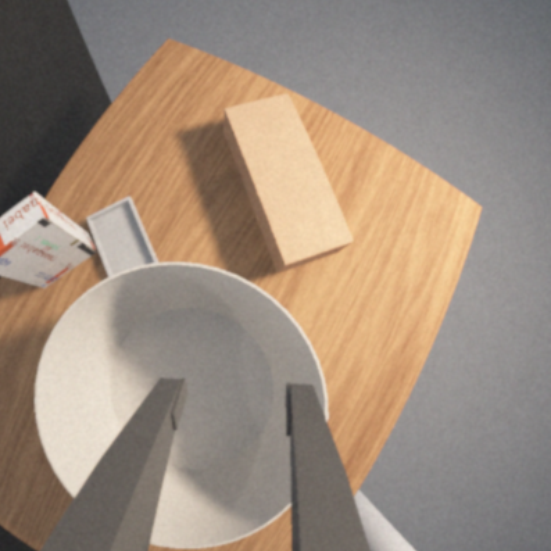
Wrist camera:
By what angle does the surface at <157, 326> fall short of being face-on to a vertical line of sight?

Approx. 0°

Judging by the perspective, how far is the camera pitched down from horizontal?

Approx. 79°

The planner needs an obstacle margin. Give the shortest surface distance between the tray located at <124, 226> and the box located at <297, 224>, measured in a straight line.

Approx. 12.4 centimeters

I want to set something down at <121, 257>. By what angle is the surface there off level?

Approx. 0°

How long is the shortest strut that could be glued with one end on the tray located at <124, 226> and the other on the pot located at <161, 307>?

Approx. 3.9 centimeters

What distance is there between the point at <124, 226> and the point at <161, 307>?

Approx. 10.8 centimeters

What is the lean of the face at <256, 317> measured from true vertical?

Approx. 16°

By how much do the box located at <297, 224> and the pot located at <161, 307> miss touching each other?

Approx. 5.1 centimeters

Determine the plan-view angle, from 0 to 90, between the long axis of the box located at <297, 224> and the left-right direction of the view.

Approx. 70°

